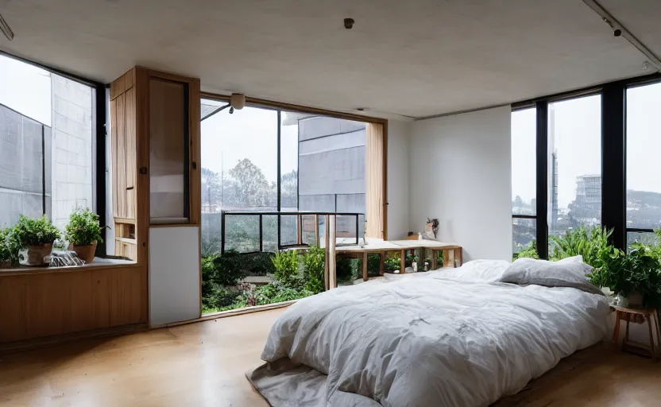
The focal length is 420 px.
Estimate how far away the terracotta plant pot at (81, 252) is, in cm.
390.4
